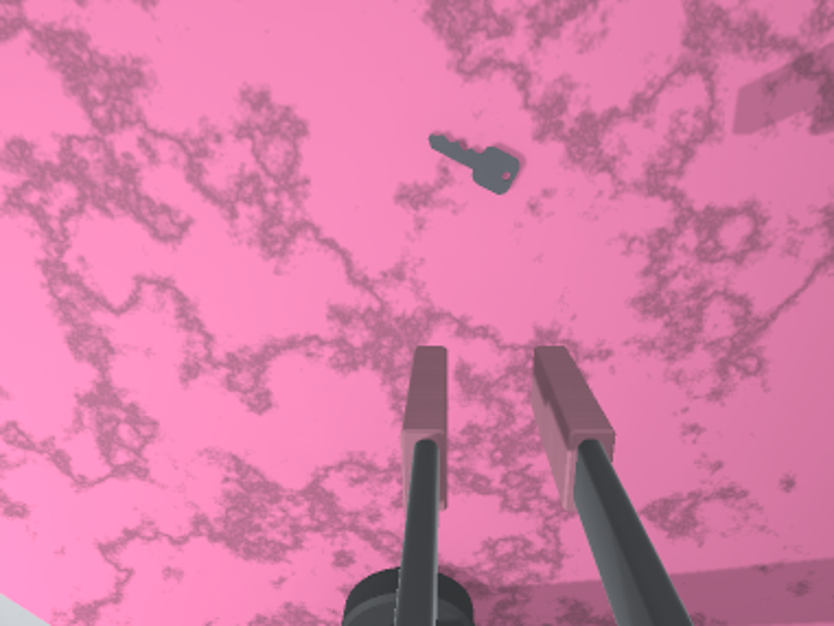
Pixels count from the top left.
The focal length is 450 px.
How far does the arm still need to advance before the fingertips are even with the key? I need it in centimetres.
11.4 cm
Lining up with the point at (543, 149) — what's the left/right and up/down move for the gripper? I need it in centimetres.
right: 3.4 cm / up: 5.1 cm
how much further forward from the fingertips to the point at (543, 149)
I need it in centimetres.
11.7 cm
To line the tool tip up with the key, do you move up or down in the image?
up
